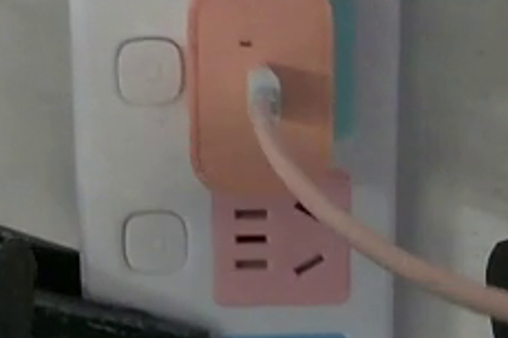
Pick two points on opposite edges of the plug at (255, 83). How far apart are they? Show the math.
Actual size ≈ 2.8 cm
Edges: (188, 83), (332, 83)
Size in the image = 332 - 188 = 144 px
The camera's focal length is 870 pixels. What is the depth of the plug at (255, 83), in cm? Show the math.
Depth = focal length * actual size / size in the image = 870 * 2.8 / 144 = 16.9 cm
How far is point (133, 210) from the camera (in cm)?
20.9
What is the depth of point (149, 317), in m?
0.212
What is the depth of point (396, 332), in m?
0.244
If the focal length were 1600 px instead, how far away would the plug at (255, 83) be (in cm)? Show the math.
Depth = focal length * actual size / size in the image = 1600 * 2.8 / 144 = 31.1 cm
